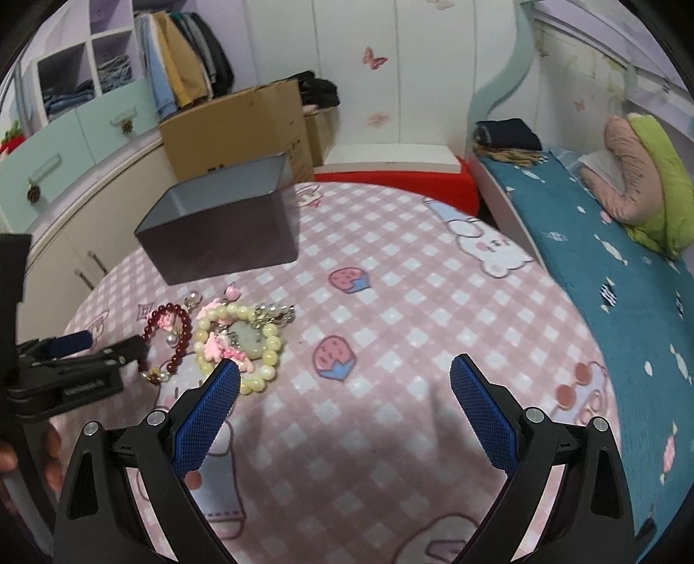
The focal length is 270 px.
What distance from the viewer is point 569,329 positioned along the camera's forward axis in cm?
14.8

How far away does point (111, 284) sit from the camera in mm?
253

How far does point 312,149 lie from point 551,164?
128.7cm

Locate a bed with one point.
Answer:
(607,278)

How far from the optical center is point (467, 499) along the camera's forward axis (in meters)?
0.095

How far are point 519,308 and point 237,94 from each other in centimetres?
86.9

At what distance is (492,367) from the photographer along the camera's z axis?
144 millimetres

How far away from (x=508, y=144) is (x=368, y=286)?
126.4cm

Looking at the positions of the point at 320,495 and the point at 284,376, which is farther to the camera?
the point at 284,376

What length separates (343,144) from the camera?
1.378m

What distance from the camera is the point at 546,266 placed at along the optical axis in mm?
594

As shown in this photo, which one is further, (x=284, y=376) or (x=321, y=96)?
(x=321, y=96)

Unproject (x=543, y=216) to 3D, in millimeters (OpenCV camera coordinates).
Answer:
(697, -249, 712)

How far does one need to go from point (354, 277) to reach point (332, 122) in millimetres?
1408

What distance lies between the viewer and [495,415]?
68mm

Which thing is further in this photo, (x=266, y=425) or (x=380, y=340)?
(x=380, y=340)

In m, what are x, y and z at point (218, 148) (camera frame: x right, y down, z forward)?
(-0.408, -0.461, 0.729)

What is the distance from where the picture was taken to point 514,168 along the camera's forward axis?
0.962 m
